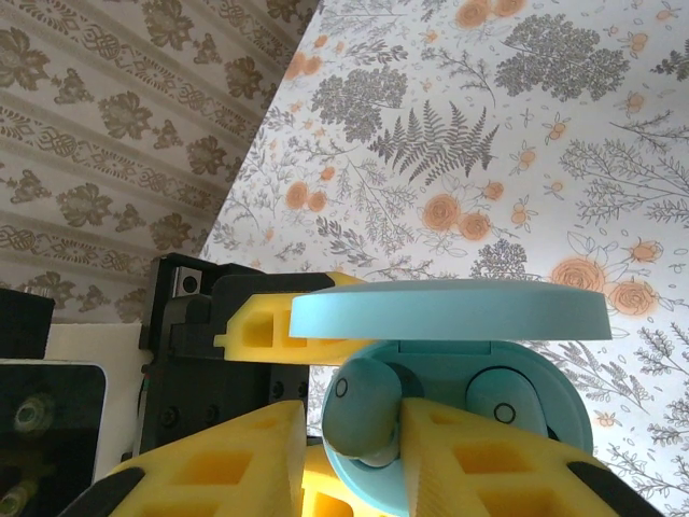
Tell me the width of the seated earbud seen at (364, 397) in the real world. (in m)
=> Approximately 0.016 meters.
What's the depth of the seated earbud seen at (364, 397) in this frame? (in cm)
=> 8.9 centimeters from the camera.
